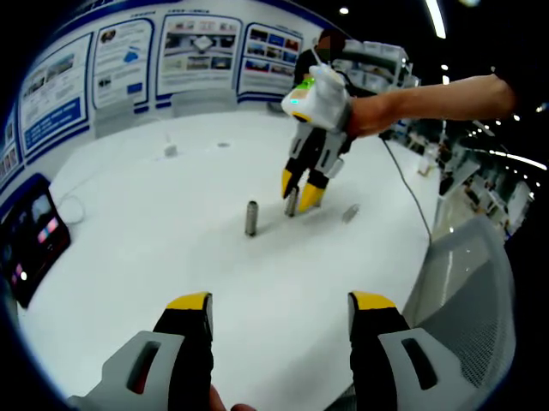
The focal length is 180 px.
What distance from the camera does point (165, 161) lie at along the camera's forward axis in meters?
0.404

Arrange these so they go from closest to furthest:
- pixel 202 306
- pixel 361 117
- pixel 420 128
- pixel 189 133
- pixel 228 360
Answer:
pixel 202 306, pixel 228 360, pixel 361 117, pixel 189 133, pixel 420 128

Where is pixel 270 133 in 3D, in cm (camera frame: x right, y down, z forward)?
(-2.8, -31.3, 69.7)

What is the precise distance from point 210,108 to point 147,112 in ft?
3.895

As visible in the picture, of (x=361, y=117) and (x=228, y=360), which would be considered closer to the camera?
(x=228, y=360)

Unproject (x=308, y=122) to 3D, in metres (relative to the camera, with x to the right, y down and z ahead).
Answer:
(0.038, -0.110, 0.207)

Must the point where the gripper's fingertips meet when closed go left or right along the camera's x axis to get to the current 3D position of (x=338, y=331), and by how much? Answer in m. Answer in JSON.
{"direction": "right", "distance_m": 0.066}

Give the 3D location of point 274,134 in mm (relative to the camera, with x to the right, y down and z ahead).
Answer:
(-11, -309, 698)

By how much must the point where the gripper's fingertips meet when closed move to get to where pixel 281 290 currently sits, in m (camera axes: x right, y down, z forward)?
(0.001, 0.038, 0.087)

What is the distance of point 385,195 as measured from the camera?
439mm

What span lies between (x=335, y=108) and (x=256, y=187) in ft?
0.738

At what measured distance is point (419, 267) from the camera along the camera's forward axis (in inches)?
9.92

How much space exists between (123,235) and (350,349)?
1.163ft

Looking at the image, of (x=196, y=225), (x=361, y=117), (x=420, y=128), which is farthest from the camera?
(x=420, y=128)

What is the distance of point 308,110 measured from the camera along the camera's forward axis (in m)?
0.181

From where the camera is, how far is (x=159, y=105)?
4.723 feet

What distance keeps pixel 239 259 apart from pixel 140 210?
0.210 metres

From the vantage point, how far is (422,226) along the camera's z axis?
356mm

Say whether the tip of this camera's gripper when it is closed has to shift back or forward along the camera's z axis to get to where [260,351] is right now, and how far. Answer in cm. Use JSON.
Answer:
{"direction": "forward", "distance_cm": 2.6}

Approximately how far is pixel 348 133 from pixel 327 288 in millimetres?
207

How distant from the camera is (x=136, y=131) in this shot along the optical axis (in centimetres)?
61.4

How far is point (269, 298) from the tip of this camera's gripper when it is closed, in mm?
90

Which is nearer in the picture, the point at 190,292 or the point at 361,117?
the point at 190,292

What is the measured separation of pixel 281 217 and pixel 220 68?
2.217 metres

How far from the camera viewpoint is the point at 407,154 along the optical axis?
106.8 centimetres

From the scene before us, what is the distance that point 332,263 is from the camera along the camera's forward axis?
0.805 ft

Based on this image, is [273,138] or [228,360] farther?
[273,138]
